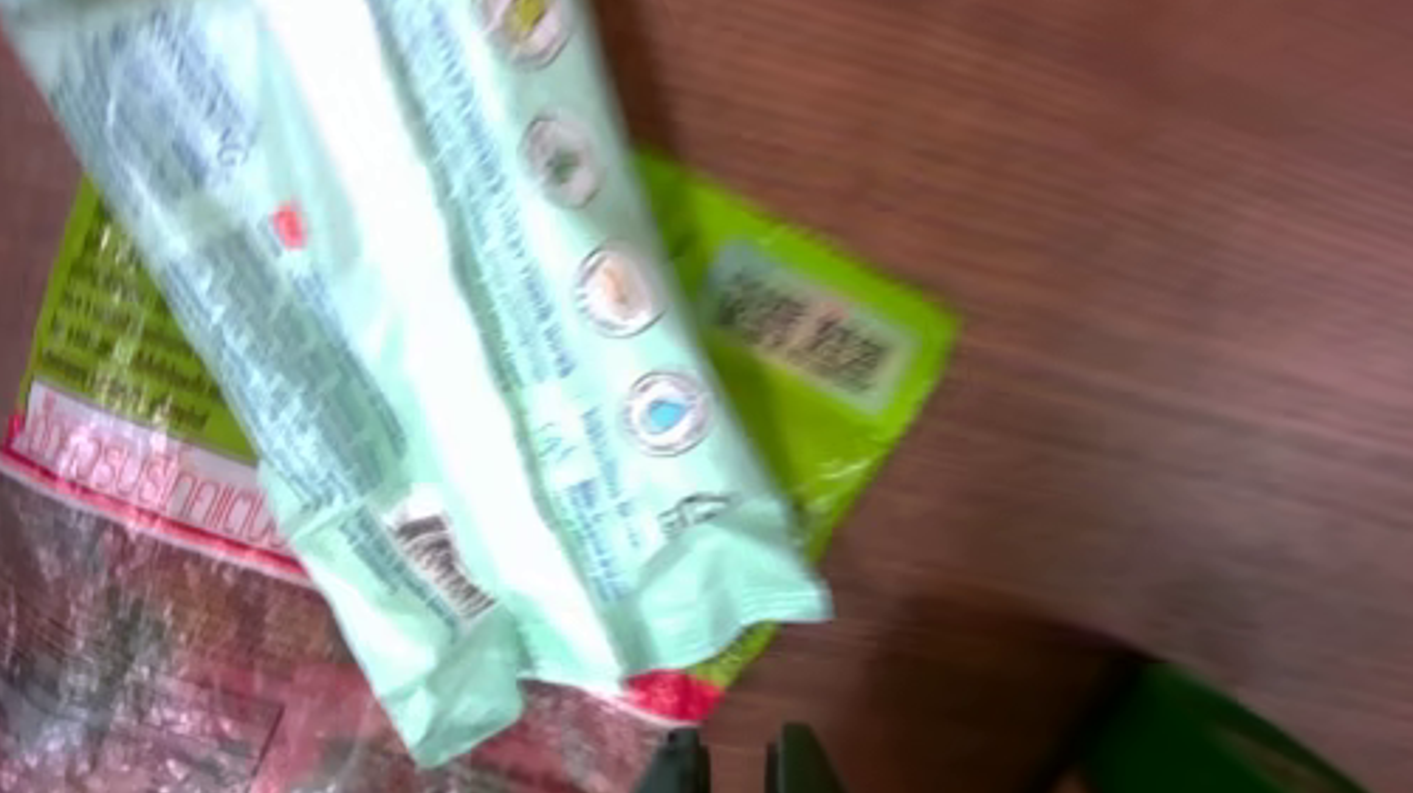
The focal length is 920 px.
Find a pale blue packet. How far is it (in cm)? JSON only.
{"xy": [331, 100], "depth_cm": 12.6}
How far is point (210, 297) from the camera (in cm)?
13.0
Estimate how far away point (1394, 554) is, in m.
0.201
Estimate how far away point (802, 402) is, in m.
0.170
